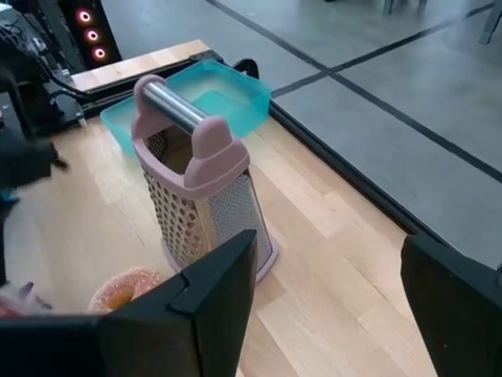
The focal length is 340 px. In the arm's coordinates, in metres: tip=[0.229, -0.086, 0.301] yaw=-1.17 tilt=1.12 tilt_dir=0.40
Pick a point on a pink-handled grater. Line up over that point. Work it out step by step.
Pink-handled grater: at (202, 199)
Spot straight below the gripper: below the image
Gap right in the image ≈ -0.101 m
Gap up in the image ≈ 0.143 m
Image right, in the arm's axes = (cos(yaw), sin(yaw)) = (cos(-1.17), sin(-1.17)) = (0.390, -0.921)
Image up, in the arm's axes = (-sin(yaw), cos(yaw)) = (0.921, 0.390)
Move = gap right × image right + gap up × image up = -0.101 × (0.390, -0.921) + 0.143 × (0.921, 0.390) = (0.092, 0.149) m
Goal = tip + move = (0.229, -0.086) + (0.092, 0.149) = (0.321, 0.063) m
Length of the move = √(0.092² + 0.149²) = 0.175 m
Lined up to begin with (within 0.02 m)? 0.175 ≥ 0.02, so no
